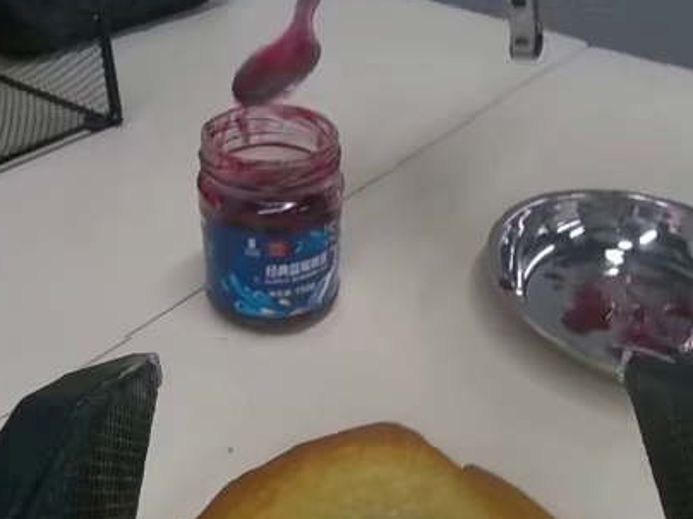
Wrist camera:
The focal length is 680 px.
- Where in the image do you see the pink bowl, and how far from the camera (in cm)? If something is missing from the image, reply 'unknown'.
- unknown
- Any bowl in view?
- yep
